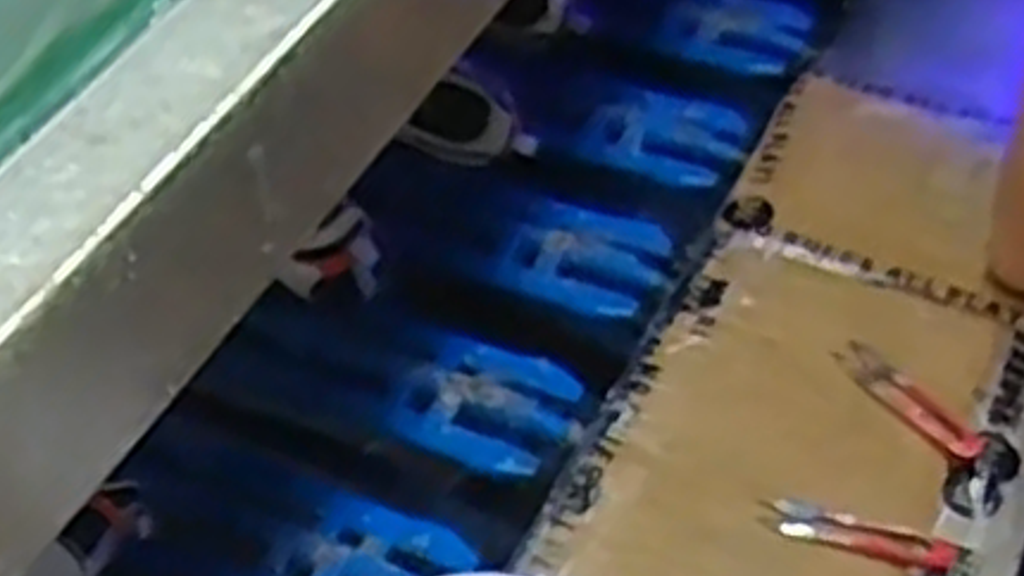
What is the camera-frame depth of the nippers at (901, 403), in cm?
81.6
